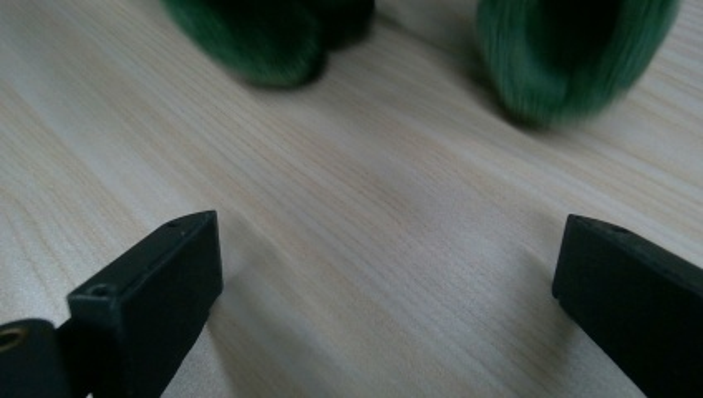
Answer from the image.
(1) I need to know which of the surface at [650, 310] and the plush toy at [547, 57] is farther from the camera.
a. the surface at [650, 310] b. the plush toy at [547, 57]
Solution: b
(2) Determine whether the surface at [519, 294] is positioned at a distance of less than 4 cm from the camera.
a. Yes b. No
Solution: b
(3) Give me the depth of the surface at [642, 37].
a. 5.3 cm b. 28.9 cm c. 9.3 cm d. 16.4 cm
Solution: c
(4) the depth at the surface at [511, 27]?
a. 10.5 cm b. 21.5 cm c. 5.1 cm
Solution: a
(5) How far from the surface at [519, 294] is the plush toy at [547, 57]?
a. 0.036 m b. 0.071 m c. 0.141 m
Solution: b
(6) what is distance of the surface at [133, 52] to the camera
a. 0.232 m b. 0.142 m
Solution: b
